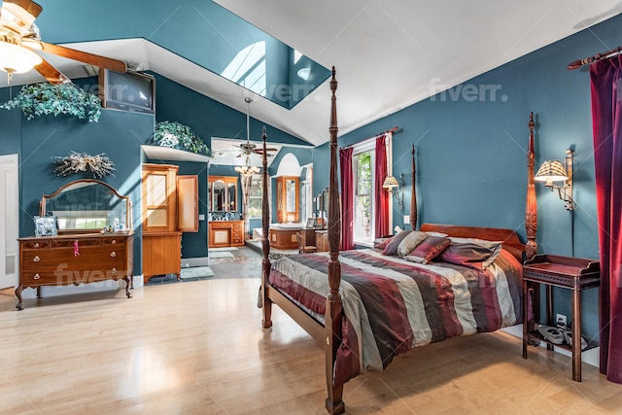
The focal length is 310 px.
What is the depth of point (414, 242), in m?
3.441
